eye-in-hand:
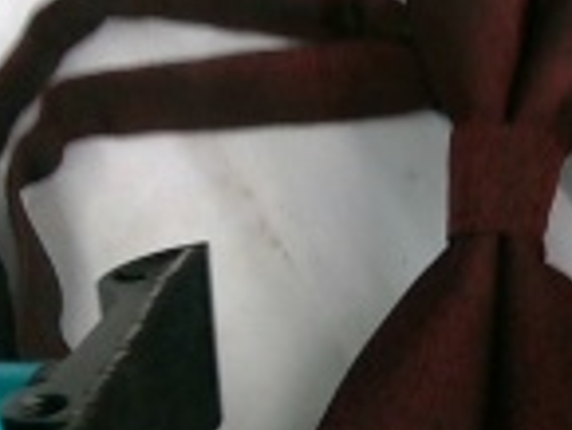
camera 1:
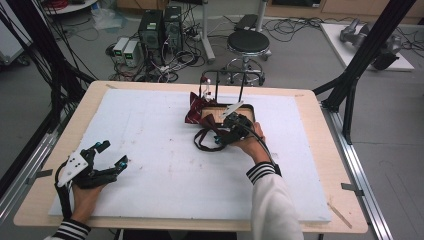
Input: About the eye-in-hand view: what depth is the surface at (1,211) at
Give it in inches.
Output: 5.8
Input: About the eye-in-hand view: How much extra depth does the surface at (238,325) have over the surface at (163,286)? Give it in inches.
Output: 2.1
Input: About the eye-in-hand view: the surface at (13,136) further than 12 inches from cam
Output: No
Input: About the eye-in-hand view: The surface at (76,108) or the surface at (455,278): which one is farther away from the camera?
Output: surface at (76,108)
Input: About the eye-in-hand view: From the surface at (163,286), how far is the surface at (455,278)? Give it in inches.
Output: 1.6
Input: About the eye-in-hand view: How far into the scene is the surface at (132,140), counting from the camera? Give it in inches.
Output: 6.2
